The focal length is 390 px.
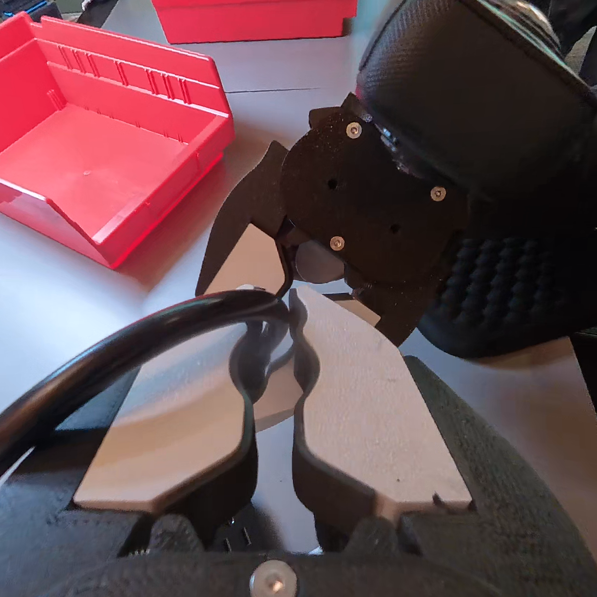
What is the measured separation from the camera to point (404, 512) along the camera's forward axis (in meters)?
0.062

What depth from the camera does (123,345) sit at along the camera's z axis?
0.075 meters

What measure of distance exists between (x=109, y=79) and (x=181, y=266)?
26.6cm

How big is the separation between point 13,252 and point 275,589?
1.513 feet

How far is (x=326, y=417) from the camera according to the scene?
7.8 cm

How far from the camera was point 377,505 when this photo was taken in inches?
2.49

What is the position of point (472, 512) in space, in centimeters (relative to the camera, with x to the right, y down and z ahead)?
(2.7, 3.5, 6.3)

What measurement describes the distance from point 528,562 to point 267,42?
2.281ft

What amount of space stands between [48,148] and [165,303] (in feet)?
0.982

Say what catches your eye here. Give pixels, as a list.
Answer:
- thick black cord (51, 397)

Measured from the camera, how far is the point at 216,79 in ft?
1.286

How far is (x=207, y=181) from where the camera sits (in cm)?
44.1

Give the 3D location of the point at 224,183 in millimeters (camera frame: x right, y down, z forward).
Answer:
(-84, -125, 439)

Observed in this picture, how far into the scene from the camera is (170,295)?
358mm

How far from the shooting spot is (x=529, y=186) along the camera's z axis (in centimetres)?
8.3
